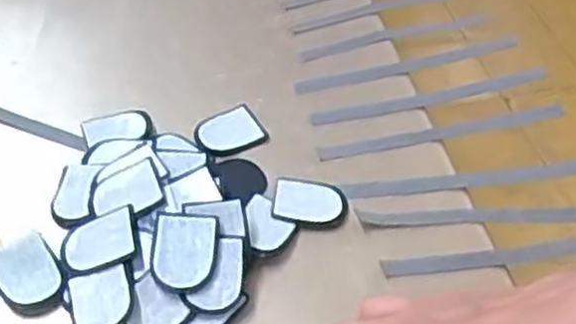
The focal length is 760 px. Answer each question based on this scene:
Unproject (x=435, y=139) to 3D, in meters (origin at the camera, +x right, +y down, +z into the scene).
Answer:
(0.075, -0.012, 0.385)

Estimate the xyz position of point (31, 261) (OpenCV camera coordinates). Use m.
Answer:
(-0.107, 0.042, 0.312)

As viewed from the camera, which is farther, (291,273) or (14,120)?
(14,120)

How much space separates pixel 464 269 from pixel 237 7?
215 mm

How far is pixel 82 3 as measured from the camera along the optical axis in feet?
1.485

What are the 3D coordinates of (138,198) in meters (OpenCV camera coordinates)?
(-0.065, 0.016, 0.326)

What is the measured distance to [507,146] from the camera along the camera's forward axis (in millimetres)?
770

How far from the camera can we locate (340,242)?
0.338m

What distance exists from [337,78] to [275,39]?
0.154ft

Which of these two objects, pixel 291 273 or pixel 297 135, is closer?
pixel 291 273

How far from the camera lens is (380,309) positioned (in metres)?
0.288

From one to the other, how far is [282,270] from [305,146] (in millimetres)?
76

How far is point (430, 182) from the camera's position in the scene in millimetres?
363

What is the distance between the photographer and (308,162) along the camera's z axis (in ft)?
1.212

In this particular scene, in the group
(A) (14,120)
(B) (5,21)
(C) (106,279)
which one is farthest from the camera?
(B) (5,21)

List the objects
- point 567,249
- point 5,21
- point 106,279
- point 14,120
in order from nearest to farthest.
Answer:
point 106,279, point 567,249, point 14,120, point 5,21

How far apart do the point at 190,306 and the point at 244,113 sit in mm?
120

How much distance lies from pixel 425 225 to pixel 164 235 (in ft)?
0.388

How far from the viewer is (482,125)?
0.385 metres

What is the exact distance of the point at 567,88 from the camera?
1.452 meters

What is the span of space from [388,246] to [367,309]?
0.055 meters

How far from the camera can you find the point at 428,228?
34.6cm

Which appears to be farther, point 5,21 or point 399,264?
point 5,21
